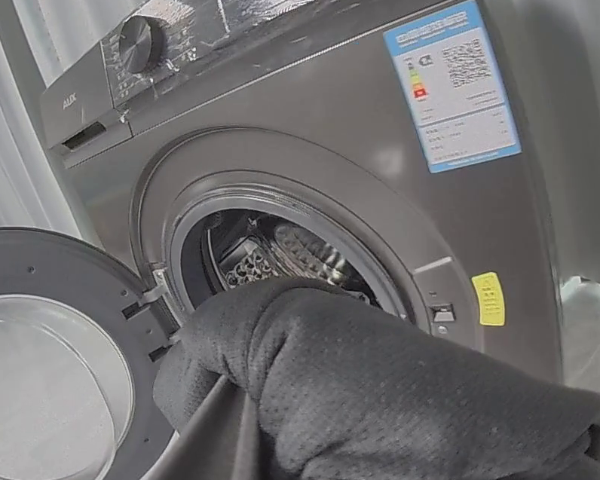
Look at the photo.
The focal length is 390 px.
Depth estimate for the spot at pixel 481,302, please. Answer in a sentence.

The spot at pixel 481,302 sits about 0.330m away.

How far does the camera sit from the spot at pixel 2,30? Answer in a sentence.

That's 1.129m.

does the spot at pixel 290,193 sit closer to the lens than the spot at pixel 25,428 does
Answer yes or no.

Yes

Which is the closer of the two, the spot at pixel 72,114 or the spot at pixel 510,343? Answer in a sentence.

That's the spot at pixel 510,343.

What's the distance from my viewpoint to the spot at pixel 63,113? Tell me briefly.

0.473m.

